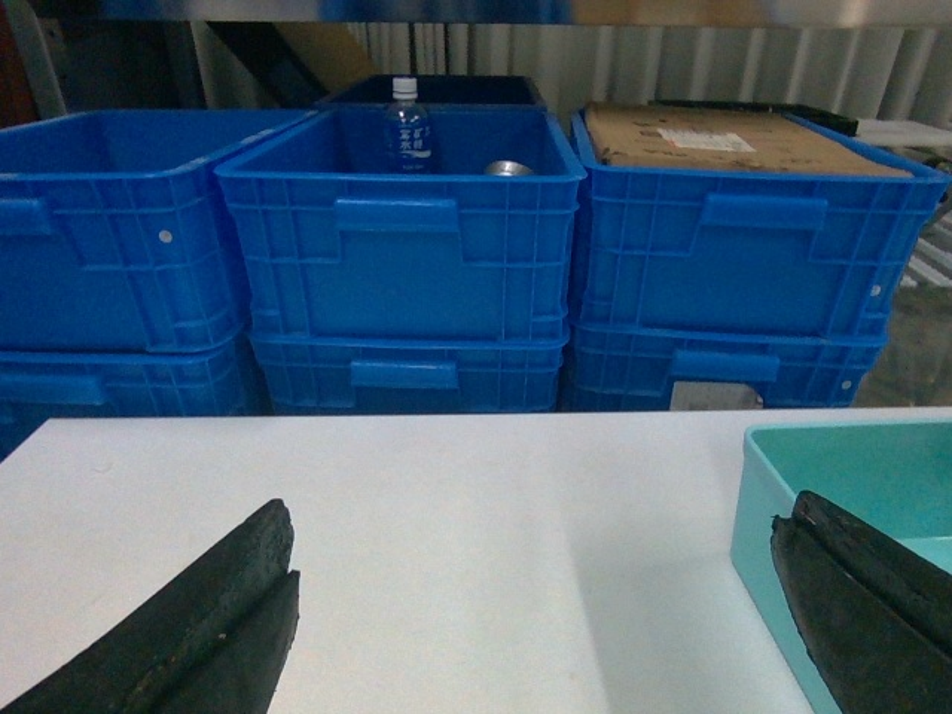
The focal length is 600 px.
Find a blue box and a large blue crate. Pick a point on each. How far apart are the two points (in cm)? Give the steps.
Blue box: at (719, 252), depth ≈ 56.4 cm
Large blue crate: at (362, 252), depth ≈ 53.4 cm
Difference across the image ≈ 32.8 cm
Depth difference = 56.4 - 53.4 = 3.0 cm
Distance = √(difference across the image² + depth difference²) = √(32.8² + 3.0²) = 32.9 cm
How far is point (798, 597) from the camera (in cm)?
9.5
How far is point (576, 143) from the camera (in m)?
0.643
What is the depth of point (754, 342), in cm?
60.0
